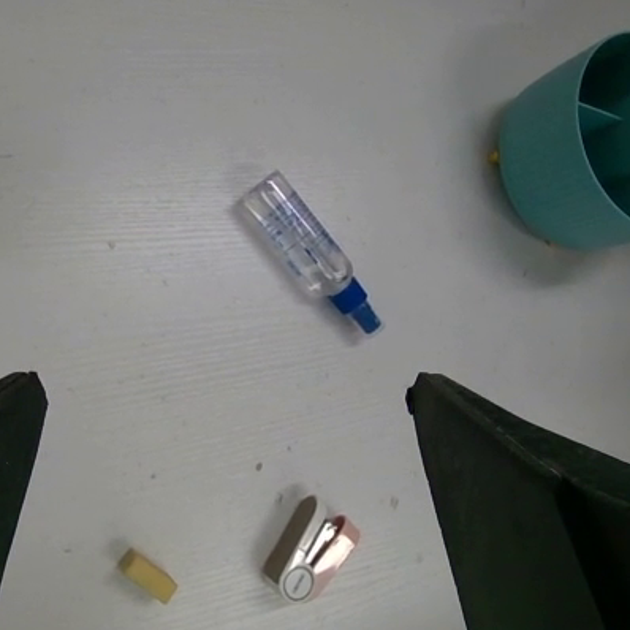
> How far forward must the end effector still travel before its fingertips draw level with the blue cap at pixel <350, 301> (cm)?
Around 19.3 centimetres to go.
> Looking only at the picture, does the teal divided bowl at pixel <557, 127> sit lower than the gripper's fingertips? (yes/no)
No.
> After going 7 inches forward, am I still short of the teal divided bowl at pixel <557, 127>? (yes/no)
yes
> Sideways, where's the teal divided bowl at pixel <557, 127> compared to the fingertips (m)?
Estimate: 0.223 metres right.
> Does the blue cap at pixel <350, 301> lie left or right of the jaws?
Confirmed: right.
